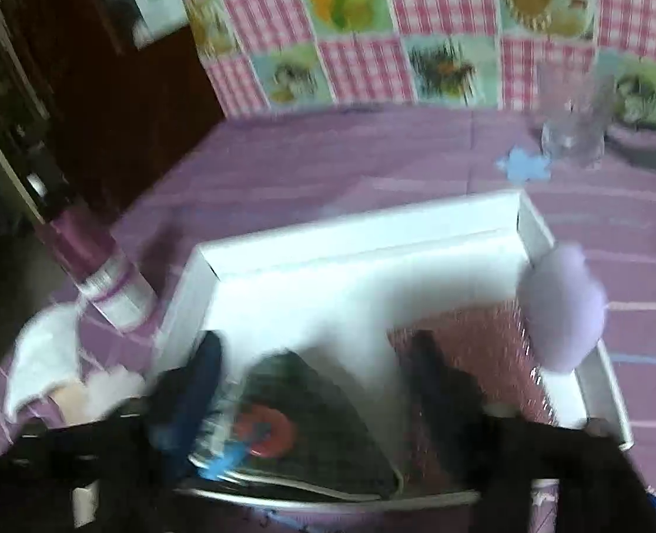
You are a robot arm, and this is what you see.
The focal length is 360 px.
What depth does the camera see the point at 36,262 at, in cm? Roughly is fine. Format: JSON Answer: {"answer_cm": 185}
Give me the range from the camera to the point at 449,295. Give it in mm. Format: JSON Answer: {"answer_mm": 240}
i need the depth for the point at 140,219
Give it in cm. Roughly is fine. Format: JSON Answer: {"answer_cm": 47}
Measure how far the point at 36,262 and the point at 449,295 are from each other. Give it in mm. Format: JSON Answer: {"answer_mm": 2602}
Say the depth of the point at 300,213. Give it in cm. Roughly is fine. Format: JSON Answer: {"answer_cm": 36}
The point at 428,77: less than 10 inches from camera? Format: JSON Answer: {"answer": false}
